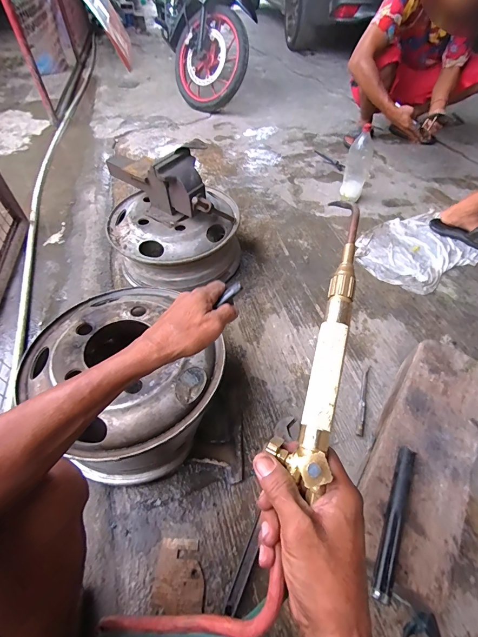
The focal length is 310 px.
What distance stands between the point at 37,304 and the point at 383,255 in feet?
4.133

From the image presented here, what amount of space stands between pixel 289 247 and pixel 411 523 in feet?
3.074

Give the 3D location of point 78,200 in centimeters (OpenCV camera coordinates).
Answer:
(-77.4, -56.9, 149.2)

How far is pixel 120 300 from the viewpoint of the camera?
2.495 feet

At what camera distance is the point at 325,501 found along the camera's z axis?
24.9 cm

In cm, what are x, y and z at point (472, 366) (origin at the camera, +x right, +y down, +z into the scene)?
(53.0, 10.9, 70.4)

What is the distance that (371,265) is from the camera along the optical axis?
1.159m

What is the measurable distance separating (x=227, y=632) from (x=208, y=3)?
2977 mm

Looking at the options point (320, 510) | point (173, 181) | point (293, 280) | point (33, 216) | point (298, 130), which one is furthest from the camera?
point (298, 130)

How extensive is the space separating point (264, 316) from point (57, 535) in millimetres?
763

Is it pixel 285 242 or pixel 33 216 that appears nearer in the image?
pixel 285 242

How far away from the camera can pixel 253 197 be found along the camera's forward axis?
1.499 meters

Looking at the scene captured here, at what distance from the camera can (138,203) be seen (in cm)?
107.7

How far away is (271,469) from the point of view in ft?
0.877

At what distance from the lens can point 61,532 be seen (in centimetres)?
33.1

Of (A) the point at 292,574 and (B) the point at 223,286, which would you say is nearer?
(A) the point at 292,574

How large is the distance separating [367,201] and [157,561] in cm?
152.6

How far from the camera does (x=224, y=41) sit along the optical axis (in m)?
2.101

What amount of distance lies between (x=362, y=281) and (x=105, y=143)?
1.882 metres

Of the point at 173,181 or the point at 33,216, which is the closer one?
the point at 173,181

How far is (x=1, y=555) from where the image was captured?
302 mm

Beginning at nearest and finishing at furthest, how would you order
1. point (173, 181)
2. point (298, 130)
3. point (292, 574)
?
point (292, 574) < point (173, 181) < point (298, 130)

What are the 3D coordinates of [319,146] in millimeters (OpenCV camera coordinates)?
(483, -1037, 1866)
